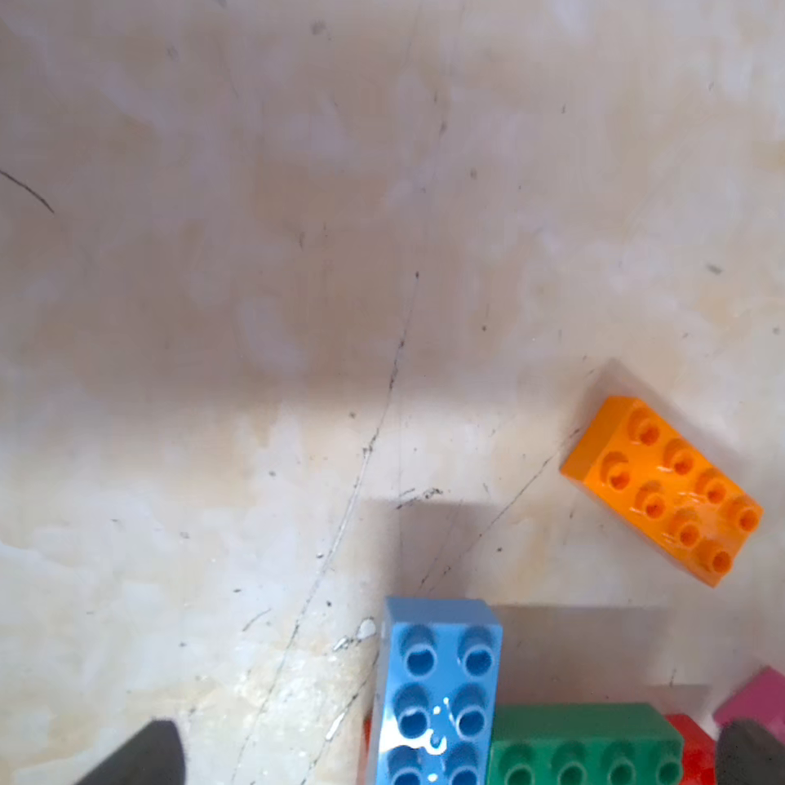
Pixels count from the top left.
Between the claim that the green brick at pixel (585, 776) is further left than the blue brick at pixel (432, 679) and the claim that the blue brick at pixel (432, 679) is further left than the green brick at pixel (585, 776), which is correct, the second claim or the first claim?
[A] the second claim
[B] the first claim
[A] the second claim
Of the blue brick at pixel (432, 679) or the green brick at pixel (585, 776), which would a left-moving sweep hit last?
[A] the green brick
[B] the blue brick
[B] the blue brick
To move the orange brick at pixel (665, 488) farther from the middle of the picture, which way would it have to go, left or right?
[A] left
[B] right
[B] right
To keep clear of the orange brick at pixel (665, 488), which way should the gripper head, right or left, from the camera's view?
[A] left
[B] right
[A] left
